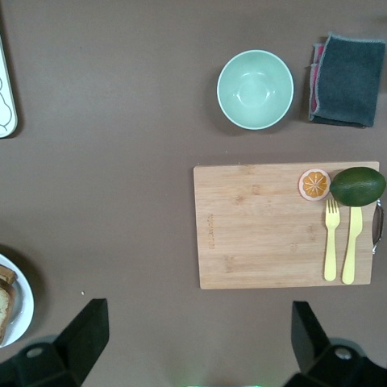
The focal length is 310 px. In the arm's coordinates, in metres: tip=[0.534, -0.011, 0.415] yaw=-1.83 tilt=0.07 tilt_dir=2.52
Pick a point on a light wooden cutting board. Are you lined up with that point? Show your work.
Light wooden cutting board: pixel (286, 225)
Going straight down, the gripper lands at: (221, 186)
Error right in the image: about 0.119 m
Error up in the image: about -0.072 m
Image right, in the arm's axes = (cos(yaw), sin(yaw)) = (cos(-1.83), sin(-1.83)) = (-0.256, -0.967)
Image up, in the arm's axes = (-sin(yaw), cos(yaw)) = (0.967, -0.256)
Move = error right * image right + error up * image up = 0.119 * (-0.256, -0.967) + (-0.072) * (0.967, -0.256) = (-0.100, -0.097) m
Goal = tip + move = (0.534, -0.011) + (-0.100, -0.097) = (0.434, -0.108) m
Distance to move = sqrt((-0.100)^2 + (-0.097)^2) = 0.139 m
Lined up (within 0.02 m)? 0.139 >= 0.02, so no
